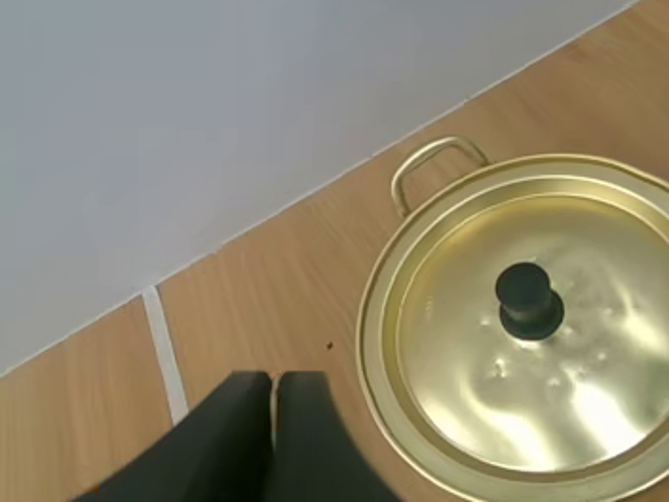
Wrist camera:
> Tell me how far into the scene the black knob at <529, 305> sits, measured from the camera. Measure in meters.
The black knob at <529, 305> appears at a camera distance of 0.304 m.
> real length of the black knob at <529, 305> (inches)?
Measured end to end, the black knob at <529, 305> is approximately 1.3 in.
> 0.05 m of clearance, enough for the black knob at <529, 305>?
Yes
